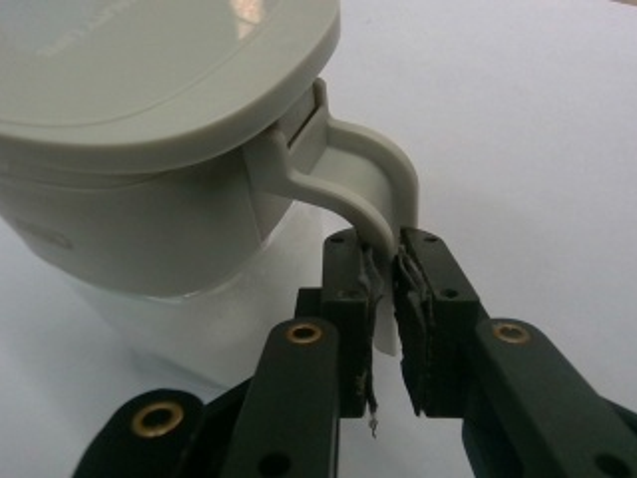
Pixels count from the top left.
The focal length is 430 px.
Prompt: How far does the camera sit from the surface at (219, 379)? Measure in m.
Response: 0.164 metres.

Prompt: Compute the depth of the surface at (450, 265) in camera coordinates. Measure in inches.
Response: 3.4 inches.

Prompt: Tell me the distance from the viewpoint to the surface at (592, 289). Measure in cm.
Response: 17.0 centimetres.

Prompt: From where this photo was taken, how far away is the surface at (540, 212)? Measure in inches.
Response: 7.8 inches.

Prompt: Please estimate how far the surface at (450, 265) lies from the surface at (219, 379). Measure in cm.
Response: 11.1 centimetres.

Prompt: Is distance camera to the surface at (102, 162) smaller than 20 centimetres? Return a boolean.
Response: True

